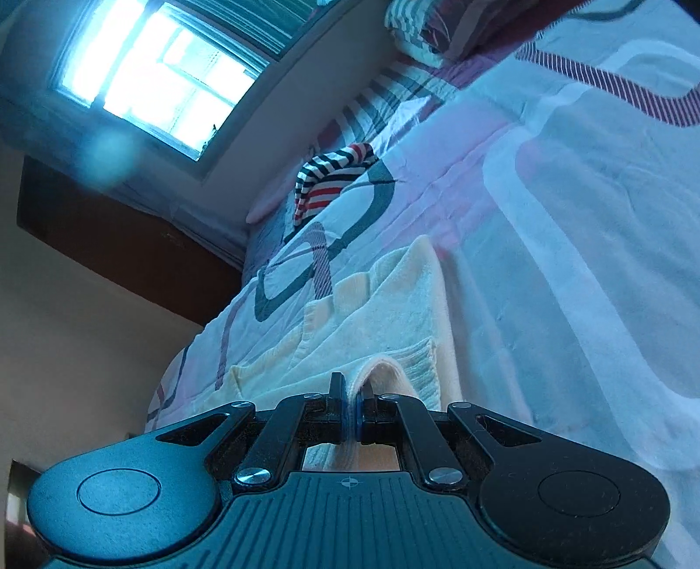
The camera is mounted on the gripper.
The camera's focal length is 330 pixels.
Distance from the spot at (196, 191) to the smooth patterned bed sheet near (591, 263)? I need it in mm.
About 2142mm apart.
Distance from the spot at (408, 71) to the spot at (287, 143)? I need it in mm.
About 828mm apart.
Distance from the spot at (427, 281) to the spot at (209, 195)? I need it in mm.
About 2024mm apart.
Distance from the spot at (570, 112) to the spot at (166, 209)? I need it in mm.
About 2089mm apart.
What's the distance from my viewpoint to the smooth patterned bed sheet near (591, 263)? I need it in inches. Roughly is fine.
It's roughly 5in from the lens.
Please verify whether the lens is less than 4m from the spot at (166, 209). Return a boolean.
True
